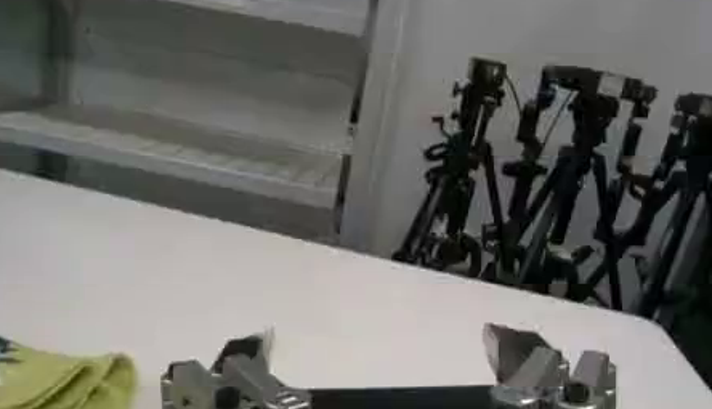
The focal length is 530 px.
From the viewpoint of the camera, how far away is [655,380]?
49.3 centimetres

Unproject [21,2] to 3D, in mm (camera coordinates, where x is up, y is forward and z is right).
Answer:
(526, 1428, -873)

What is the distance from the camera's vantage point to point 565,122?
1.501m

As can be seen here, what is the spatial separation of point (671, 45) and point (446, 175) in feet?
2.812

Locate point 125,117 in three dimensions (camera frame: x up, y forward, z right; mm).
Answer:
(239, 1504, -639)

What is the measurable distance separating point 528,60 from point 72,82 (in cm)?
132.0

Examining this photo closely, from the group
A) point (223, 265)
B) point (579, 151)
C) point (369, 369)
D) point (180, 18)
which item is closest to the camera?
point (369, 369)

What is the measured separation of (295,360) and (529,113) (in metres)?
0.906

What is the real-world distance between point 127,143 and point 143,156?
0.097 metres

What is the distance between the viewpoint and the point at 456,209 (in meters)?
1.137

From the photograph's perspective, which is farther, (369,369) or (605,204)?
(605,204)

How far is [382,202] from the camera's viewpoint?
1.658 metres

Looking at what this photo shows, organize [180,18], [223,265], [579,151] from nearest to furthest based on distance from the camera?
1. [223,265]
2. [579,151]
3. [180,18]

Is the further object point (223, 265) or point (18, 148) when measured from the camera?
point (18, 148)

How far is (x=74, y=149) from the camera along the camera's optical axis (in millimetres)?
1218

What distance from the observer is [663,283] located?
1.183 m

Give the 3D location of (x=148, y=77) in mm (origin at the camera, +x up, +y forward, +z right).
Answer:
(356, 1533, -586)

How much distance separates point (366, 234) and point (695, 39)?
43.17 inches

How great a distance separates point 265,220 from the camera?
5.054 feet

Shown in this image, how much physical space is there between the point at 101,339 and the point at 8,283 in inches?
5.00

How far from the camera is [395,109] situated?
159.2 centimetres

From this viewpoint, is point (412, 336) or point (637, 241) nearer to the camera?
point (412, 336)

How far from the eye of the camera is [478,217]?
143.1 centimetres
